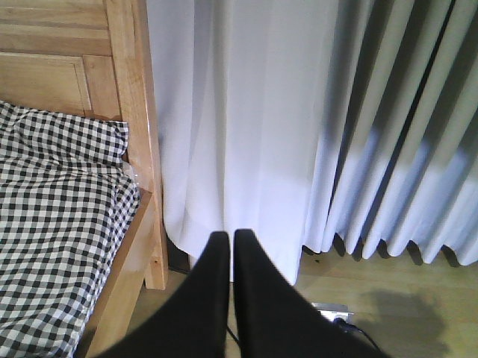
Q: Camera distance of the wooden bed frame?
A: 30.7 inches
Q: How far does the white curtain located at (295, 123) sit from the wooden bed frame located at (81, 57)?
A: 19.9 inches
